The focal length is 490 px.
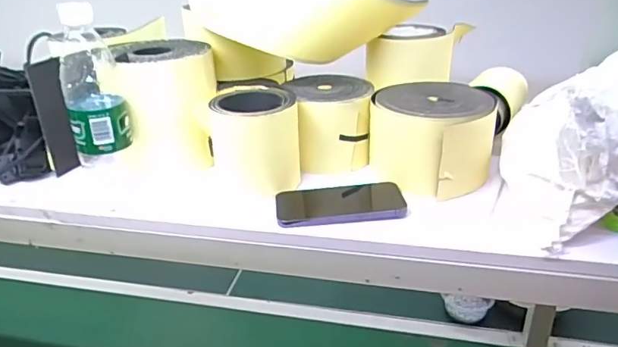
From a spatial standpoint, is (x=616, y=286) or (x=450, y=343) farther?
(x=450, y=343)

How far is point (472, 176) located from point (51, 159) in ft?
1.778

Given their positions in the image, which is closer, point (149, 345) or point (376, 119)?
point (376, 119)

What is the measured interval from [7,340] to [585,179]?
3.940 feet

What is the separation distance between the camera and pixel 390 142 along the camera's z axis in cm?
60.4

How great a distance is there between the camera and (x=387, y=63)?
26.12 inches

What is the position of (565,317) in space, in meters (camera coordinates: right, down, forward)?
(0.533, 0.299, 1.024)

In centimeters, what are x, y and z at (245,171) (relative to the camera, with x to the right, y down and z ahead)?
(-7.8, -0.2, 59.7)

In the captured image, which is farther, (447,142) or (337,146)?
(337,146)

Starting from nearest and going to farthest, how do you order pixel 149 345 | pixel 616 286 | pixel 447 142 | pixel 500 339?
pixel 447 142
pixel 616 286
pixel 500 339
pixel 149 345

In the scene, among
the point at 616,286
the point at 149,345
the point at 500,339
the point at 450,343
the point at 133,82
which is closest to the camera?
the point at 133,82

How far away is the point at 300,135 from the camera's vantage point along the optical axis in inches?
24.11

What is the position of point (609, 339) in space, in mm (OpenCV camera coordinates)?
(573, 317, 940)

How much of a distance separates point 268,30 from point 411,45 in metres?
0.191

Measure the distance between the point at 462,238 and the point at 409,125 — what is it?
14.2cm

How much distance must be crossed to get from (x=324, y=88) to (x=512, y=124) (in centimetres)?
24.8

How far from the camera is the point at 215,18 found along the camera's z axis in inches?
26.82

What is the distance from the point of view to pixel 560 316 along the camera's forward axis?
103.4 cm

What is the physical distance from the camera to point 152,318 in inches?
59.90

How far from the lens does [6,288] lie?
145.4 cm

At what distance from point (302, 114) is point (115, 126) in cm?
22.0

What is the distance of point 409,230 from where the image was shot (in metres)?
0.556

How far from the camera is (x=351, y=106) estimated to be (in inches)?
24.06
